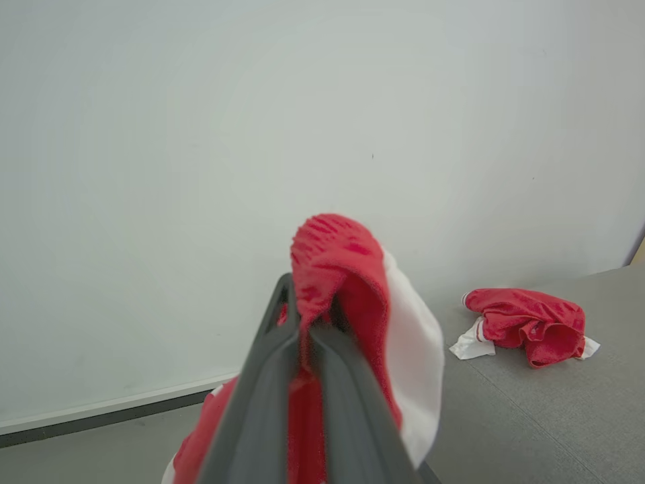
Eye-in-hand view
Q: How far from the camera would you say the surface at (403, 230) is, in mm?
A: 849 mm.
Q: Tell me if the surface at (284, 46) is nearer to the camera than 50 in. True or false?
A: True.
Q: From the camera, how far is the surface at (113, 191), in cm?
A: 52.6 cm.
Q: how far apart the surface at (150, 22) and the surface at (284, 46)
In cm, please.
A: 21.2 cm.
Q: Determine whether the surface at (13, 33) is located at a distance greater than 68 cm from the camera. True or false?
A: False.
